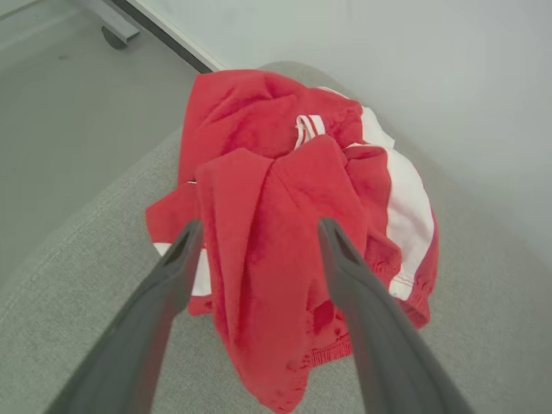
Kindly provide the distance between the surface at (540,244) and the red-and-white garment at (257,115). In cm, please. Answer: Around 64.5 centimeters, point to point.
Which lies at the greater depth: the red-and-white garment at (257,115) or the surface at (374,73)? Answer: I'd go with the surface at (374,73).
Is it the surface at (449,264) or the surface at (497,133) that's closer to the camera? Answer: The surface at (449,264), it seems.
